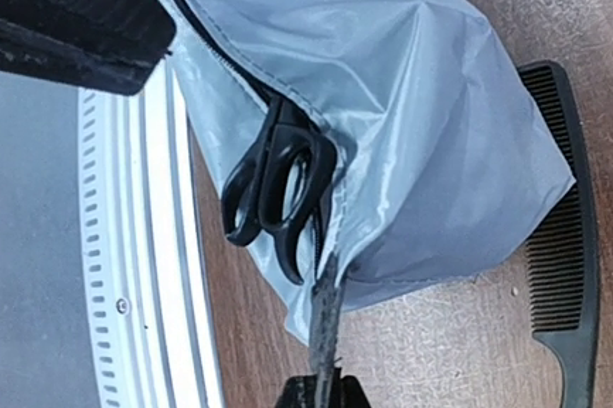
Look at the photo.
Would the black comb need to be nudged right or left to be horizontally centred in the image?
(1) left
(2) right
1
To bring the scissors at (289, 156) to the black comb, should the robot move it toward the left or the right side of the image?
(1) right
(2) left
1
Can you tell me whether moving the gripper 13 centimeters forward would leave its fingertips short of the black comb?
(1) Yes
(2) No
2
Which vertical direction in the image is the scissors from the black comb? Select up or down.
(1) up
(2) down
1
